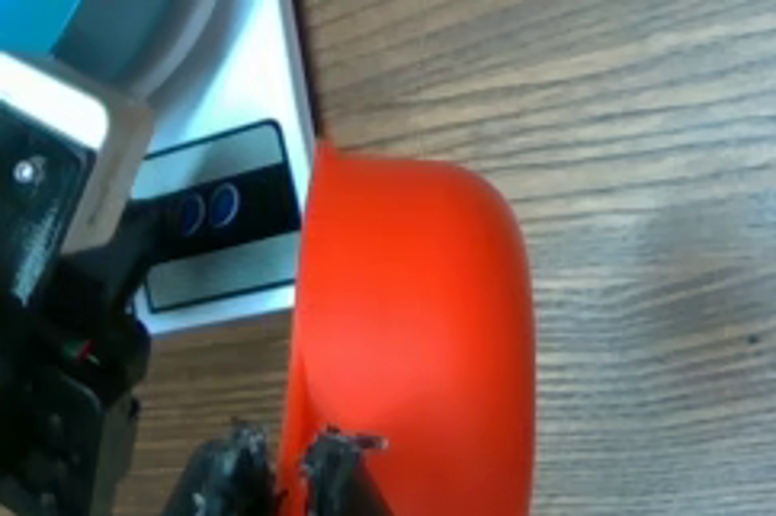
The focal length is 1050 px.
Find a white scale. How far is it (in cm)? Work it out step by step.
Location: (226, 72)
Opposite edges: (158, 49), (299, 49)
Span in the image = 299 - 158 = 141 px
Actual span ~ 4.9 cm
Distance = focal length * actual span / span in the image = 1050 * 4.9 / 141 = 36.5 cm
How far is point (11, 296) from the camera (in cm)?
25.5
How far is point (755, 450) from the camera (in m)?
0.29
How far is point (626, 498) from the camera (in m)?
0.30
